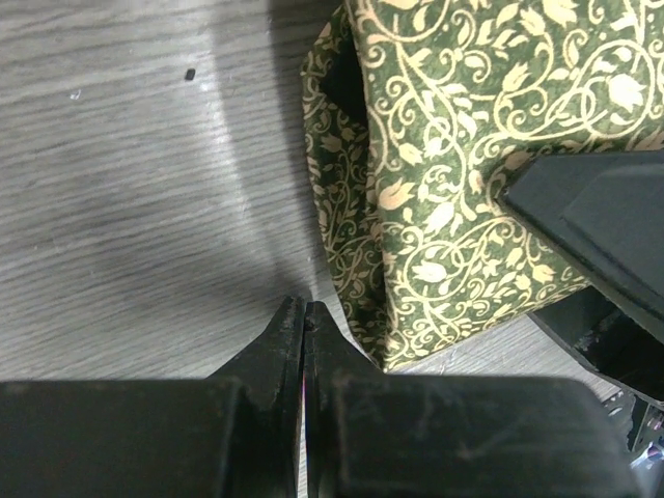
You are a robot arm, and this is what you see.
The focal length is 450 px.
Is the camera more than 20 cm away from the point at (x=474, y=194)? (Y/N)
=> N
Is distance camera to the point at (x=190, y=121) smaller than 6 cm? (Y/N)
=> N
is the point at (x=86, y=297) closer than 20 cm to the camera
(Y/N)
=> Y
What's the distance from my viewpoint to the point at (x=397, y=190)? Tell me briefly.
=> About 9.9 cm from the camera.
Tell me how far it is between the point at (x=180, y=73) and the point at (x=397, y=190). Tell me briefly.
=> It comes to 5.9 cm.
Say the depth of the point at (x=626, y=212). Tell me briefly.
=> Roughly 9.9 cm.
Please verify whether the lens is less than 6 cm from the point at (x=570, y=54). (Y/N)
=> N
